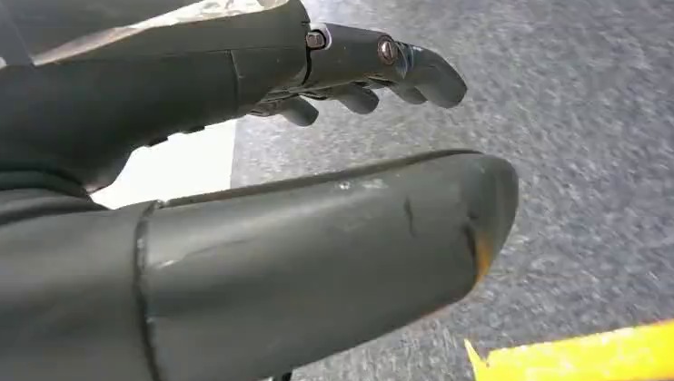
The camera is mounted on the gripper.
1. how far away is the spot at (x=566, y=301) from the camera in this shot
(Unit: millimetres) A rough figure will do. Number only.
535
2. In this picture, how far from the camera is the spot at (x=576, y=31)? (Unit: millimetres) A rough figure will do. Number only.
626
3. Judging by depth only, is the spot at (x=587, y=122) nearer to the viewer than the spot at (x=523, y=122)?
Yes
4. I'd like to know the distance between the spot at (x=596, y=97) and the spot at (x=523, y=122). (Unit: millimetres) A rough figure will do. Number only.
119
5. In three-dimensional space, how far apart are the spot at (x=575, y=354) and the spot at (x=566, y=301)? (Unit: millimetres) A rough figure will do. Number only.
70
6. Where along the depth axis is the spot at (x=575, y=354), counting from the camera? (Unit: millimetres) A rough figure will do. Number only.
507
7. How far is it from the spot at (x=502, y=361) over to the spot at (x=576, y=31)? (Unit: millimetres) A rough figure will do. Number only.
556
